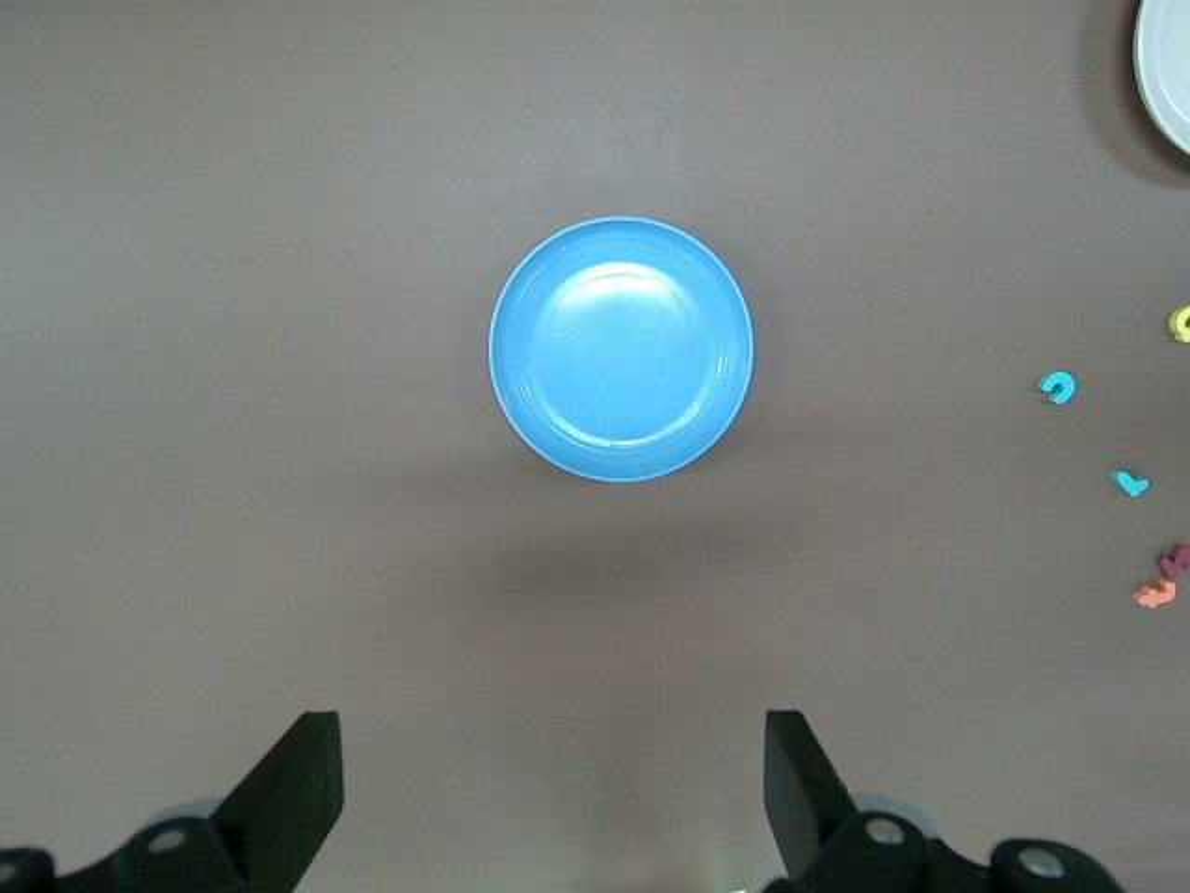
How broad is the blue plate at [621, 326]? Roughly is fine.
The span of the blue plate at [621, 326] from edge to edge is 198 millimetres.
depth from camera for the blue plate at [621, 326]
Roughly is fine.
The blue plate at [621, 326] lies at roughly 554 millimetres from the camera.
